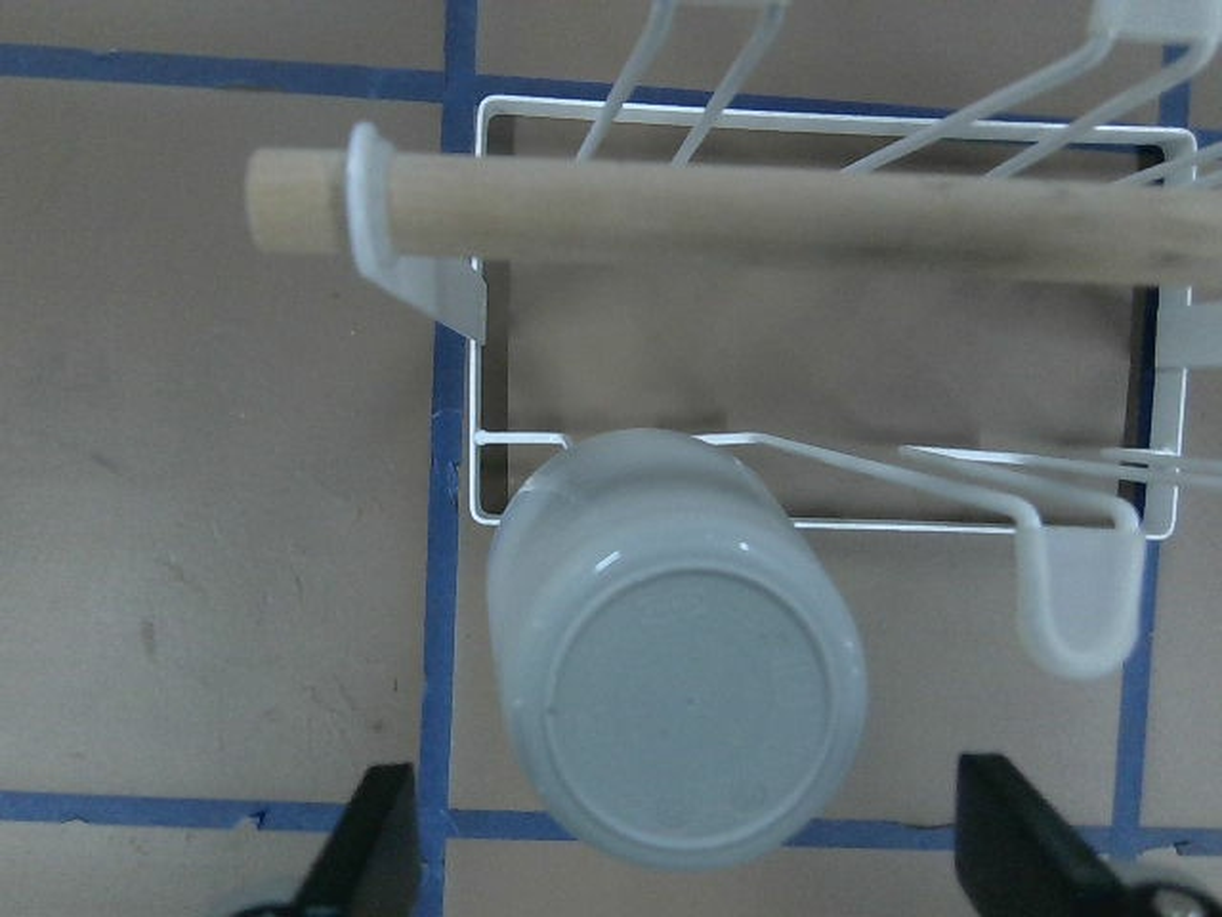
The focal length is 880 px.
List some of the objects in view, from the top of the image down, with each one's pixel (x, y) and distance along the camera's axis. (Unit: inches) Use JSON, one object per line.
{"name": "wooden dowel", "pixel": [493, 207], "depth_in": 4.4}
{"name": "white wire rack", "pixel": [1079, 587], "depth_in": 5.5}
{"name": "white mug", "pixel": [682, 679], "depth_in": 5.2}

